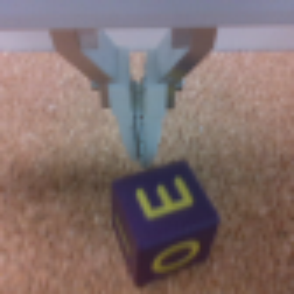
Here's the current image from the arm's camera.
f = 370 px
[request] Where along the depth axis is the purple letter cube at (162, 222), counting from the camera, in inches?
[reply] 5.6 inches or so.
